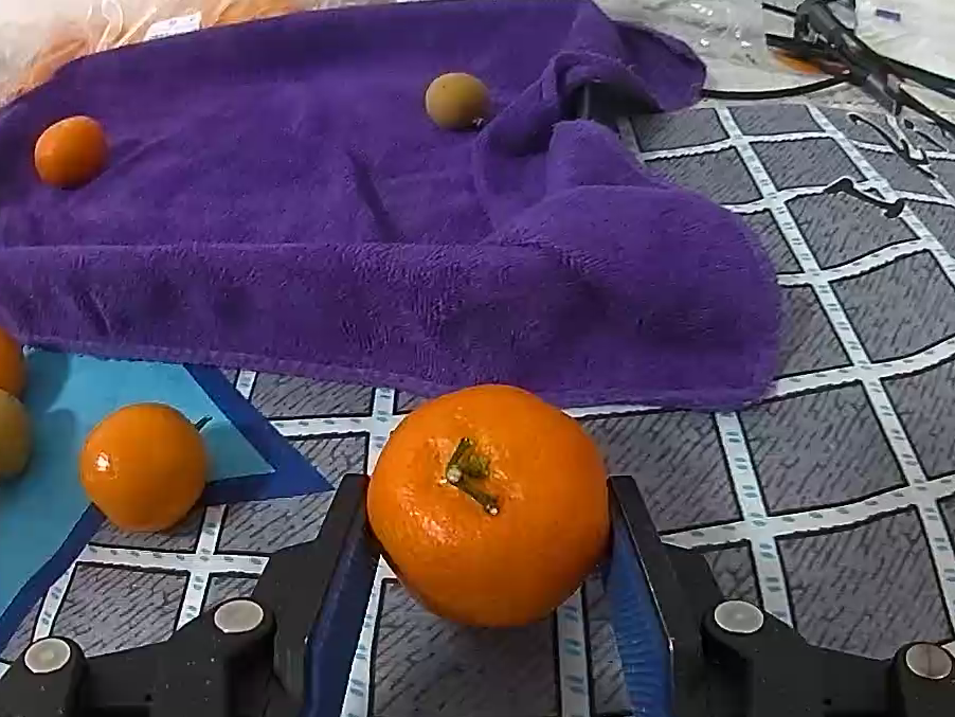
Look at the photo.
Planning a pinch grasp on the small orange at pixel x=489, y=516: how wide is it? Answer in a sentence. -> The real-world width of the small orange at pixel x=489, y=516 is close to 1.5 in.
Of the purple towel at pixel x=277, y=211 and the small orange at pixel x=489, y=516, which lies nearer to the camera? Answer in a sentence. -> In the depth comparison of the purple towel at pixel x=277, y=211 and the small orange at pixel x=489, y=516, the closer one is the small orange.
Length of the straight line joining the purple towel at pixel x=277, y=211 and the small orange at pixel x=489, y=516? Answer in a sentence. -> Taking depth into account, the purple towel at pixel x=277, y=211 and the small orange at pixel x=489, y=516 are 6.6 in apart.
